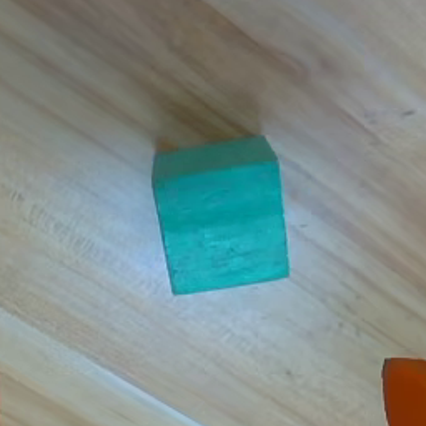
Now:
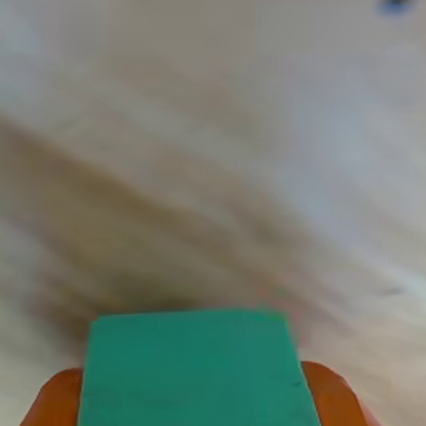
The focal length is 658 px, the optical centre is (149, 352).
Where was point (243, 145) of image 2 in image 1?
[318, 6]
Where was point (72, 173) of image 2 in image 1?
[215, 22]
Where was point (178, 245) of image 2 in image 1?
[274, 73]
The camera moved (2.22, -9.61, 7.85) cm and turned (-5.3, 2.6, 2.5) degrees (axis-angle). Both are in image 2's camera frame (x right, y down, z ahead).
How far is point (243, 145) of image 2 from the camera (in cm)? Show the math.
In image 1: (318, 6)
Lens distortion: too large to triangulate
Estimated depth ≈ 12.7 cm
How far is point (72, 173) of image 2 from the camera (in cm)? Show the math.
In image 1: (215, 22)
Lens distortion: too large to triangulate
Estimated depth ≈ 12.9 cm
